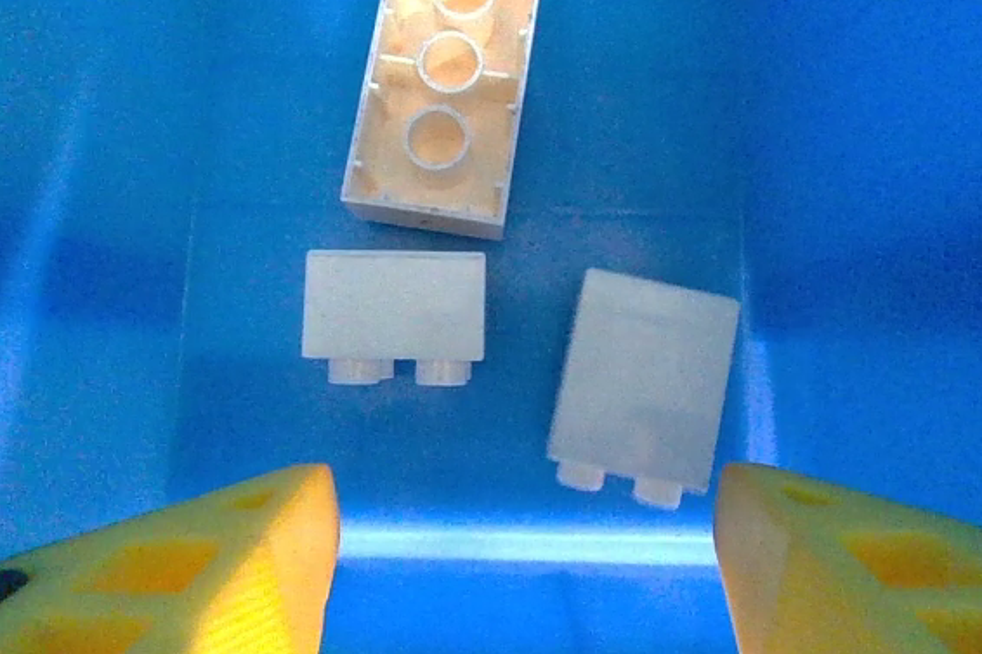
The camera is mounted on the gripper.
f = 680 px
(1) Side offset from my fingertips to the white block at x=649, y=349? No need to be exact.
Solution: Right by 24 millimetres
